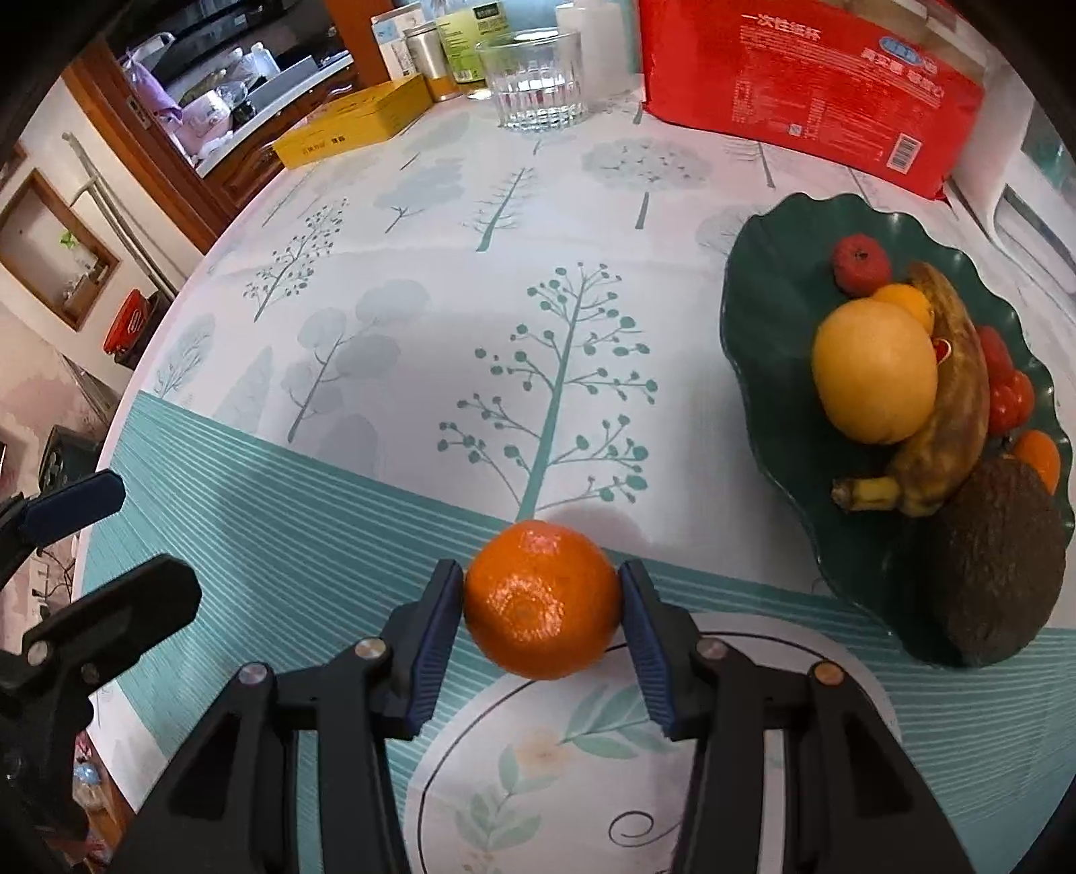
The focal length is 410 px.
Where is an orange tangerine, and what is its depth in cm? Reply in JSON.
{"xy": [543, 600], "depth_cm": 9.9}
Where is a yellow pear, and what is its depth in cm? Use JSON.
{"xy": [872, 370], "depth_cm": 9.6}
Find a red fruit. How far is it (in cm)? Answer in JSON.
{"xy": [861, 263], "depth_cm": 12.8}
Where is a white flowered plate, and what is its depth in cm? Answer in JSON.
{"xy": [570, 754], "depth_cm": 11.4}
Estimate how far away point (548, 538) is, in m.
0.107
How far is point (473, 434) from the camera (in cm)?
16.2
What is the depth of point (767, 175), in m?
0.196
